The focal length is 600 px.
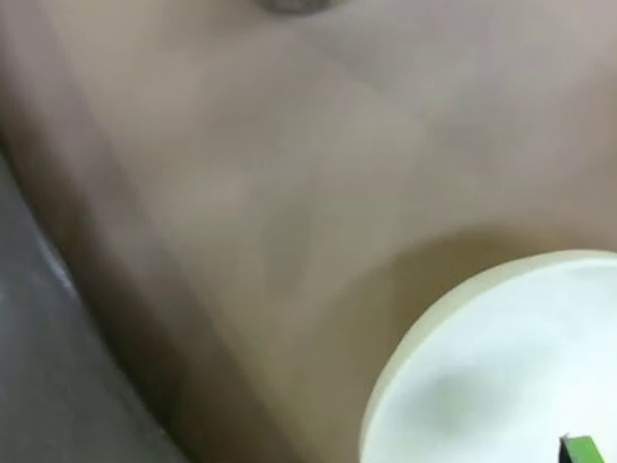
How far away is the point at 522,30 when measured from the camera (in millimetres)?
172

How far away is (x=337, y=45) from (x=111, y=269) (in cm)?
9.3

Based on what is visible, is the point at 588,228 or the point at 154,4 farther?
the point at 588,228

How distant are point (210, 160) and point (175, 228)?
2.2 cm

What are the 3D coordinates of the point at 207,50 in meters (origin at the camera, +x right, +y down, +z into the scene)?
(-0.029, -0.051, 0.161)

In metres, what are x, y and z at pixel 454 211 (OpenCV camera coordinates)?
(0.045, -0.006, 0.182)

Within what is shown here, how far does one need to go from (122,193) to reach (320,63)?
0.222ft

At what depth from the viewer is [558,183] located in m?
0.185

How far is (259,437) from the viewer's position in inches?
7.51

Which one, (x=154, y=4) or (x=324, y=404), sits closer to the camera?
(x=154, y=4)

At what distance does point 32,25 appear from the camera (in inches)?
5.97

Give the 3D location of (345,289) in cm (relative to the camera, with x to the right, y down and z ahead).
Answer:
(1.1, 1.8, 18.3)

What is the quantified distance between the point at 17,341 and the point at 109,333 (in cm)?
3.0

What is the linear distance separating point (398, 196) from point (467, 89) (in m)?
0.039

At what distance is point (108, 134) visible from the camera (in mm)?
162

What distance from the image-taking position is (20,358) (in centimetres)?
17.1

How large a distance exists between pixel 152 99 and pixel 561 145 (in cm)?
12.8

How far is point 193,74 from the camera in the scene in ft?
0.532

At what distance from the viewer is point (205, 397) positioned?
0.607 feet

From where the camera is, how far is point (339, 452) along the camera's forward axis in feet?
0.643
